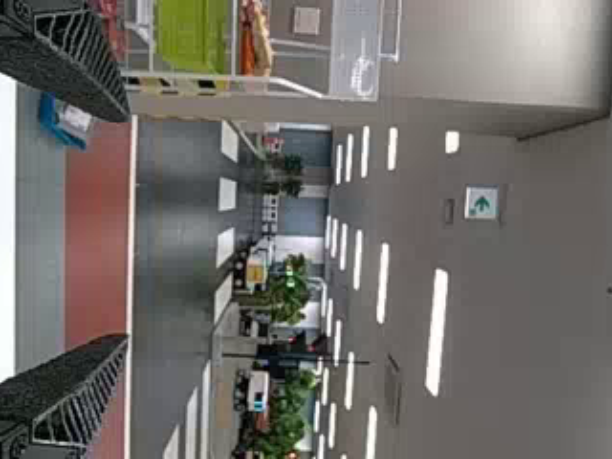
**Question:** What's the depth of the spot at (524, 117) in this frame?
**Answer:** 7.7ft from the camera.

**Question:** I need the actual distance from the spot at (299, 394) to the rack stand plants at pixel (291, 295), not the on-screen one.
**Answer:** About 8.0ft apart.

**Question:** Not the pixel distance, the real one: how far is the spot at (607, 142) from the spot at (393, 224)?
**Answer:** Best guess: 14.4ft.

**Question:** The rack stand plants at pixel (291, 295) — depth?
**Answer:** I'd estimate 32.2ft.

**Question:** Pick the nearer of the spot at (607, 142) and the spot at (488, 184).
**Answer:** Should be the spot at (607, 142).

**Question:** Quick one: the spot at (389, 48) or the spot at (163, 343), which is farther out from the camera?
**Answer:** Farther: the spot at (163, 343)

